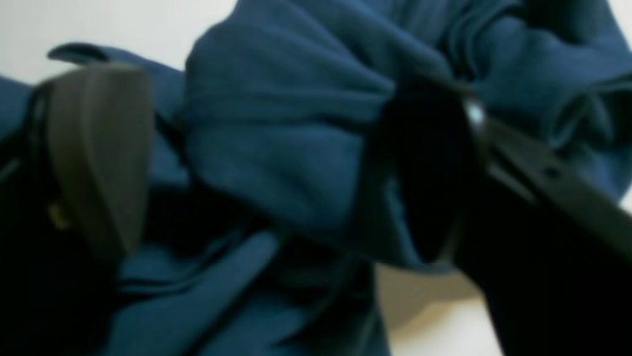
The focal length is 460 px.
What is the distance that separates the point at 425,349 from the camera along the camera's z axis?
6.62 inches

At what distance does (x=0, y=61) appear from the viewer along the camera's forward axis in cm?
19.2

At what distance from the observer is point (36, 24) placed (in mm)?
202

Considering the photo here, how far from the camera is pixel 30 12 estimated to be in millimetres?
204

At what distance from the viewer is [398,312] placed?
17.2cm

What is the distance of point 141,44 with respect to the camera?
20.2 cm

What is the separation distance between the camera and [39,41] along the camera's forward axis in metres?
0.198

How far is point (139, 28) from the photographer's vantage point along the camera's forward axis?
20.6 cm
